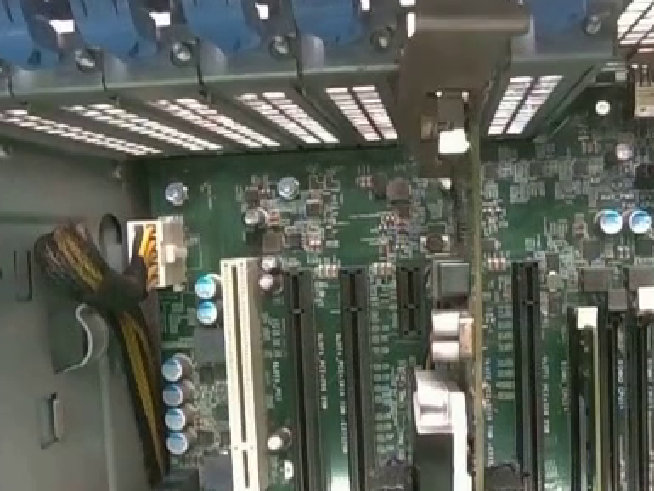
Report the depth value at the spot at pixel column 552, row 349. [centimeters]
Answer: Around 23.3 cm.
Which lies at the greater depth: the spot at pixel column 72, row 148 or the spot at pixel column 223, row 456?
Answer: The spot at pixel column 223, row 456.
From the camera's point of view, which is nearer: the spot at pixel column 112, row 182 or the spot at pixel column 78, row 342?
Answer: The spot at pixel column 78, row 342.
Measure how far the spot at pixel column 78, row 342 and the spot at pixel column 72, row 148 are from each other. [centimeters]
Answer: Around 5.9 cm.
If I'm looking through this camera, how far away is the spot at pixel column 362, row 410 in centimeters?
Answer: Around 24.5 cm.
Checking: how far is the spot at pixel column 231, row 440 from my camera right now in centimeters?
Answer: Around 24.2 cm.
